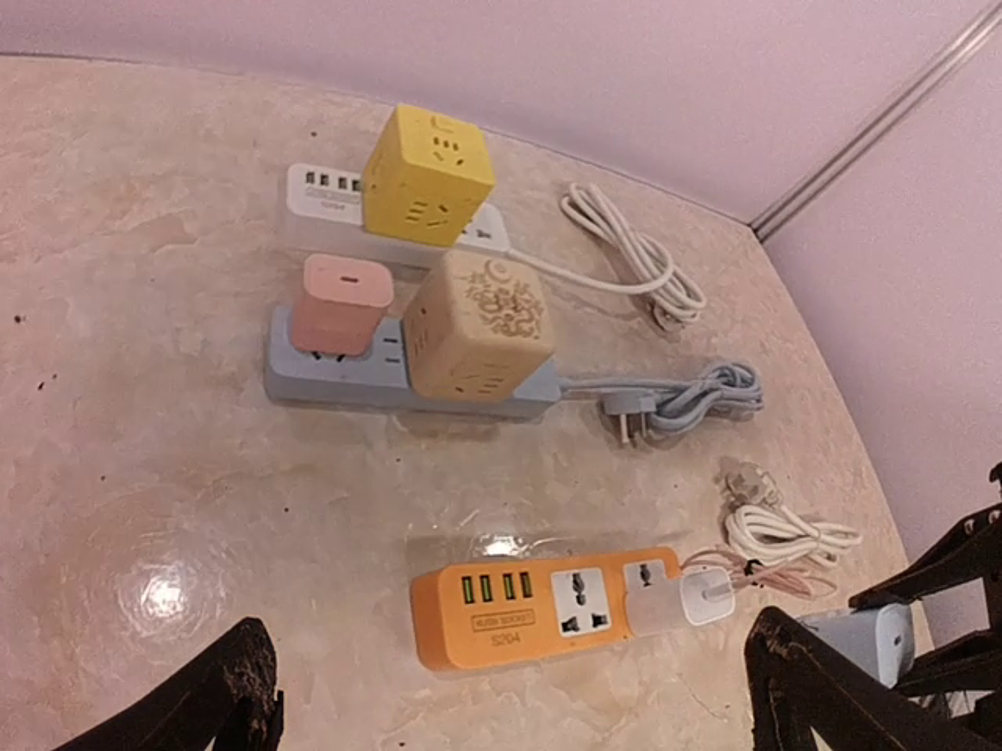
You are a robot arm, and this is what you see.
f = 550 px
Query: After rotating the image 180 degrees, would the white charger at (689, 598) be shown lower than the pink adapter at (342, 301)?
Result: No
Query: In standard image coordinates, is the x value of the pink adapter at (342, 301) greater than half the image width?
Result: No
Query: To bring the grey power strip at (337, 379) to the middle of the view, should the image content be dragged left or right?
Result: Right
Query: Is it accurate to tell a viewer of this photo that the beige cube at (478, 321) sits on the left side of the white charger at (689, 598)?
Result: Yes
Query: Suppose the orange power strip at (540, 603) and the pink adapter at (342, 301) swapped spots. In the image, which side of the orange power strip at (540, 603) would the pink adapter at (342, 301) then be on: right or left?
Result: Right
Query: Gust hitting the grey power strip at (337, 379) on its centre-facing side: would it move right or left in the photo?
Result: Left
